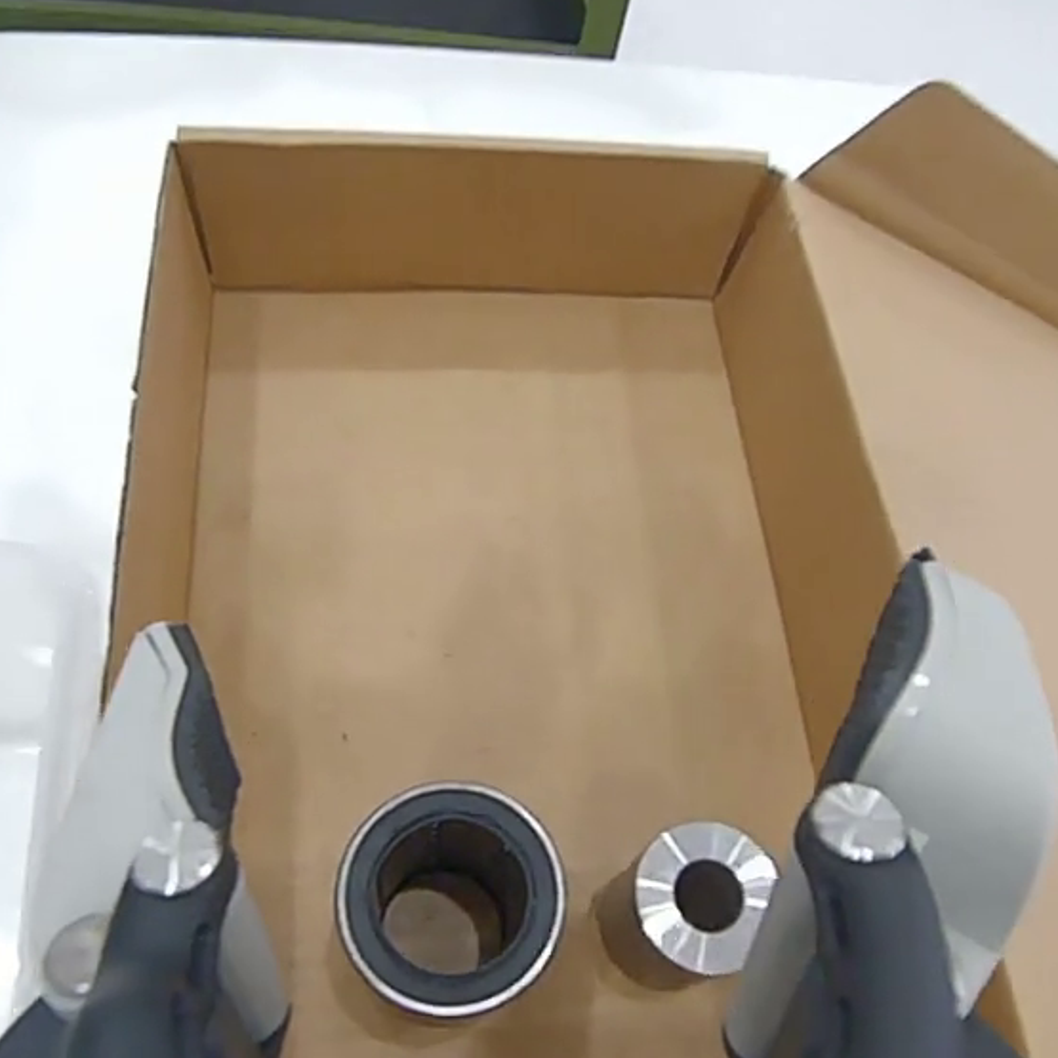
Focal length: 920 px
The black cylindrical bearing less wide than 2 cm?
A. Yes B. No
B. No
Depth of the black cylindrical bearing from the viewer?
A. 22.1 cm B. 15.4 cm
A. 22.1 cm
